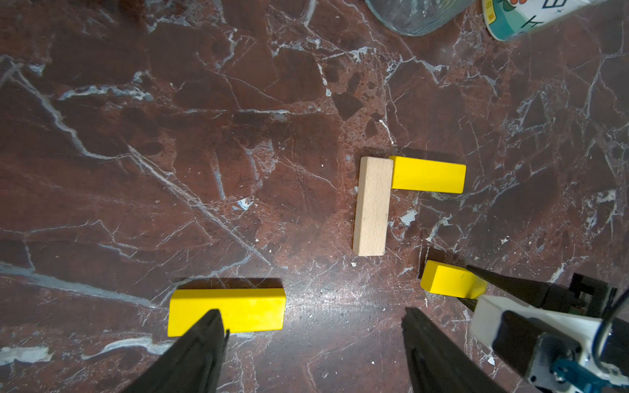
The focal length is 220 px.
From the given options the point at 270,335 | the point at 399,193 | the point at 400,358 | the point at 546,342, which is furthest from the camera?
the point at 400,358

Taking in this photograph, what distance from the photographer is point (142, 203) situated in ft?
0.557

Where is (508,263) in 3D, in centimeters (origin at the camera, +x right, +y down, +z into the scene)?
(26.4, 8.6, 29.7)

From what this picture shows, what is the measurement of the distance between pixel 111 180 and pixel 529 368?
30.6cm

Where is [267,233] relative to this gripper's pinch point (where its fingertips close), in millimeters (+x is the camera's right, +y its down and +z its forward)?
(-42, -18, 105)

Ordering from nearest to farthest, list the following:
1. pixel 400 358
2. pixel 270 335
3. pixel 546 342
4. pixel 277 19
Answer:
pixel 546 342 < pixel 277 19 < pixel 270 335 < pixel 400 358

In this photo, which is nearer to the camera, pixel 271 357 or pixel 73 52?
pixel 73 52

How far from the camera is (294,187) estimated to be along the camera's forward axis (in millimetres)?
203

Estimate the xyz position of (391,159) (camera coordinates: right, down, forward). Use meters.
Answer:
(0.076, -0.032, 0.212)

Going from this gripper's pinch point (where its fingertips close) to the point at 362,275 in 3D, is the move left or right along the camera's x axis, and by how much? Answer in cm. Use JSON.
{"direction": "right", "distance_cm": 5.1}

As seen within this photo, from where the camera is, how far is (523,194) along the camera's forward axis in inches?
11.49

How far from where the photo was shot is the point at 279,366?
216mm

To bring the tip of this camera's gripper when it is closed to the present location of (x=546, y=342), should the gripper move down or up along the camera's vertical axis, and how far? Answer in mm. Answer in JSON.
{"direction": "down", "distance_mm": 34}

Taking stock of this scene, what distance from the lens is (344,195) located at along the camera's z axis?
21.8 centimetres

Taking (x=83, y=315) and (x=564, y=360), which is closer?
(x=564, y=360)

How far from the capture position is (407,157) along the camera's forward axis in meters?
0.217

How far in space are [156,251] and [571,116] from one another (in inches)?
20.49

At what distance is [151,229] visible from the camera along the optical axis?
0.173 meters

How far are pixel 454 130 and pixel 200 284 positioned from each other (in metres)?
0.298

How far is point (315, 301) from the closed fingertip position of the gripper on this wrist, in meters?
0.133

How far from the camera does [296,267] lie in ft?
0.691

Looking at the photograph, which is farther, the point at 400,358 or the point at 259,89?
the point at 400,358

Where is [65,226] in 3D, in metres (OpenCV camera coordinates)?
(-0.178, 0.021, 0.158)

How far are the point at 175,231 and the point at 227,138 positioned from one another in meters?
0.083

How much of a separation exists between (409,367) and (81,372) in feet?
0.789

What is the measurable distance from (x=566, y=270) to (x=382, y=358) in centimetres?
32.7

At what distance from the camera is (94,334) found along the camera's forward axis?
16.9 cm
